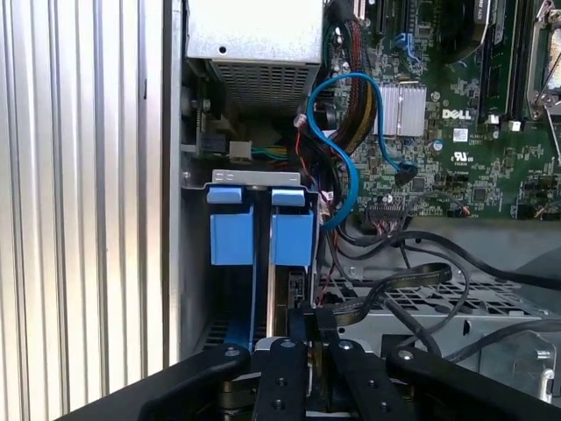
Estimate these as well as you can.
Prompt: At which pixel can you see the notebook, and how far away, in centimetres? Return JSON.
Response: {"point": null, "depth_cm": null}

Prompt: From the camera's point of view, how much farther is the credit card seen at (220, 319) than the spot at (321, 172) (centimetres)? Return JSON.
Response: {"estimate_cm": null}

Prompt: Estimate the camera's range to the spot at (99, 392). In centimetres, please. Return JSON.
Response: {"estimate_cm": 35.0}

Prompt: Depth to the board seen at (473, 115), please. In centimetres, please. Return JSON.
Response: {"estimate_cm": 30.5}

Prompt: Tell me how far into the scene the spot at (435, 339) sits, measured from the camera. In centimetres, please. Return JSON.
Response: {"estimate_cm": 24.2}

